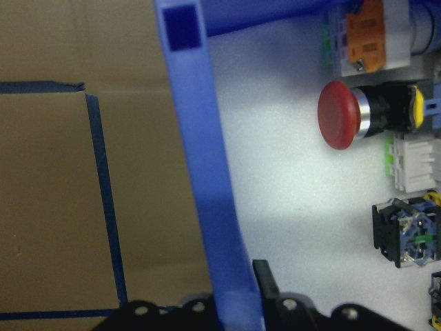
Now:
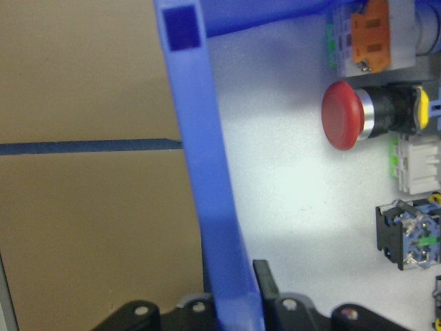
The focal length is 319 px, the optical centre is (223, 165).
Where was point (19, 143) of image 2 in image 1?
out of view
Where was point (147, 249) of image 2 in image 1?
[45, 190]
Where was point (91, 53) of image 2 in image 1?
out of view
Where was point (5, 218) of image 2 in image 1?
out of view
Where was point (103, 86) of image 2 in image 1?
out of view
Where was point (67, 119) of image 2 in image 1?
out of view
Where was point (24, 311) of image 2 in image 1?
out of view
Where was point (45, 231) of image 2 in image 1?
out of view
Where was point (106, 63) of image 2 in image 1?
out of view
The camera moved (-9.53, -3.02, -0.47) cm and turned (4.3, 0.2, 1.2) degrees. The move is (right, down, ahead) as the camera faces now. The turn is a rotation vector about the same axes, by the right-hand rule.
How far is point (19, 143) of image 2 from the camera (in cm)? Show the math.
In image 1: out of view, so can't triangulate
Depth ~ 26.8 cm
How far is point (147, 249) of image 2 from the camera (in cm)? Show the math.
In image 1: (45, 190)
Lens distortion: small
Without the rotation = (45, 190) rotated by (-4.3, -0.2, -1.2) degrees = (43, 218)
Shift in x = 43 - 147 = -104 px
Pixels from centre = 43 - 223 = -180 px
Depth = (focal length * move right - pixels from centre * move ahead) / shift = (319 * (-9.53) - (-180) * (-0.47)) / (-104) = (-3040.07 - 84.6) / (-104) = -3124.67 / (-104) = 30.0 cm
